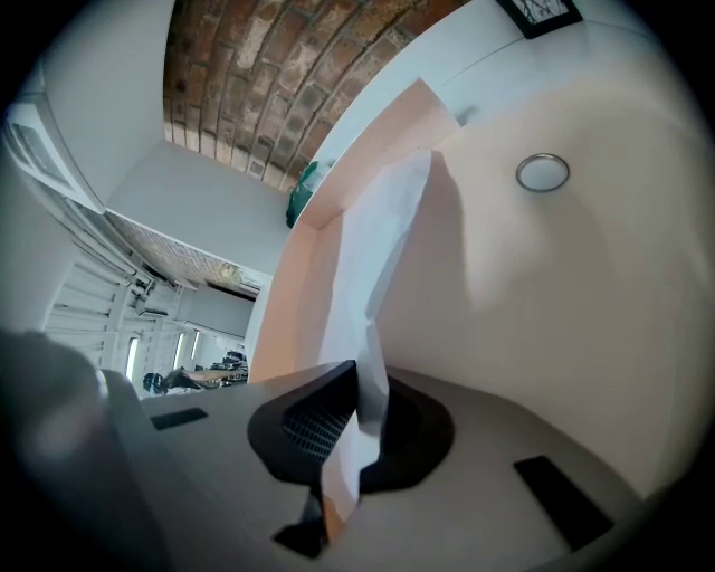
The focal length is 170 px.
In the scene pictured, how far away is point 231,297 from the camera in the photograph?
6.276 ft

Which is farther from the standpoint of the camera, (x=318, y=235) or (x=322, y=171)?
(x=322, y=171)

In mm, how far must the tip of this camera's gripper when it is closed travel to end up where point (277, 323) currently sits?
97

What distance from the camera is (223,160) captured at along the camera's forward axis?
37.6 cm

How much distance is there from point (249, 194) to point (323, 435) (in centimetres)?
48.8

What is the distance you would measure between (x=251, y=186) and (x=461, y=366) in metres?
0.530

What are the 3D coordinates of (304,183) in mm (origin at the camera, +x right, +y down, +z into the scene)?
(-99, -181, 279)

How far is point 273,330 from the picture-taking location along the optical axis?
160 mm

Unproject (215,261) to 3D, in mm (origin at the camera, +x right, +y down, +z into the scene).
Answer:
(-1165, -163, 1139)

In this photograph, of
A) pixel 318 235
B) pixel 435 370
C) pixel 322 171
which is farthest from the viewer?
pixel 322 171

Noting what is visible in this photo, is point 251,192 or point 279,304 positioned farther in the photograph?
point 251,192

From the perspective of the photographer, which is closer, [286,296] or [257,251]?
[286,296]

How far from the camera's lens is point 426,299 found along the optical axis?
0.106 metres

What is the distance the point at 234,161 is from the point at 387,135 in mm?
539

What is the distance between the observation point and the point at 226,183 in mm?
323

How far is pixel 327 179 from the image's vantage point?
0.144 metres

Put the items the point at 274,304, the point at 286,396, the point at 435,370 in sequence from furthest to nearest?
the point at 274,304, the point at 435,370, the point at 286,396

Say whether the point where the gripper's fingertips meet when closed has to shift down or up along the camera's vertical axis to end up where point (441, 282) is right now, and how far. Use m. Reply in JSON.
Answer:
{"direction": "up", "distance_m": 0.053}

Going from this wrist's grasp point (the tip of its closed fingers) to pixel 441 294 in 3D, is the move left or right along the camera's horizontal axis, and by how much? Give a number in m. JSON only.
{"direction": "right", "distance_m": 0.060}

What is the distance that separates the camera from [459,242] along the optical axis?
98mm

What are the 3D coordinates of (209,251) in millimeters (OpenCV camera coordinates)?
(-308, -62, 283)

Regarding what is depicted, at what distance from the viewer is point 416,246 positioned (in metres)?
0.118

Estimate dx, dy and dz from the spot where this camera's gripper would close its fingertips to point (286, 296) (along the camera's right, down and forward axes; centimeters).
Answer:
(-7.2, -3.7, 7.1)

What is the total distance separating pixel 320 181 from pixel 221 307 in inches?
90.59

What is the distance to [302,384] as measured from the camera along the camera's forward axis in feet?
0.236

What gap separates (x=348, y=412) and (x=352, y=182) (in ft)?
0.638

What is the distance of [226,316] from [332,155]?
2312 mm
